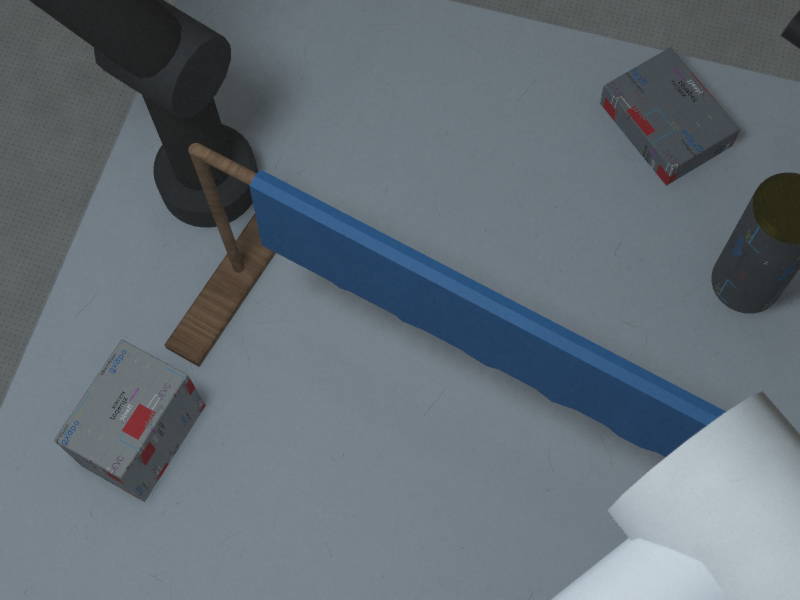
Looking through the camera, the can at (761, 248) is about 0.815 m away.
The estimated distance from the can at (761, 248) to the box at (131, 420) is 0.440 m.
Measured from the camera, the closer of the point at (642, 465) and the point at (67, 192) is the point at (642, 465).
The range from the camera to the box at (131, 420) is 0.816 m.
Weighing the point at (556, 564) against the point at (577, 6) for camera distance, the nearer is the point at (556, 564).
The camera is separated from the point at (491, 477) by 0.872 m.
